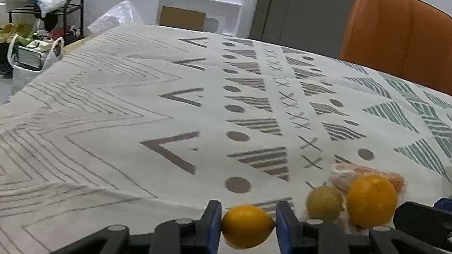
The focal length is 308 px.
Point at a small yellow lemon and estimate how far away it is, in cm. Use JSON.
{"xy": [247, 225], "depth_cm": 12.8}
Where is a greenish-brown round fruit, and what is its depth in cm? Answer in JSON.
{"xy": [324, 203], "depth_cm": 19.7}
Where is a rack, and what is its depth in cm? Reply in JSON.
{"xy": [82, 12], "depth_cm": 149.6}
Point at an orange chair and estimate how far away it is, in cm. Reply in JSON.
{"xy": [406, 41], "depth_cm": 74.9}
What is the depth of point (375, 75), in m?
0.487
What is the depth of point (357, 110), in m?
0.356
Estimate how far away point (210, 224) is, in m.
0.111
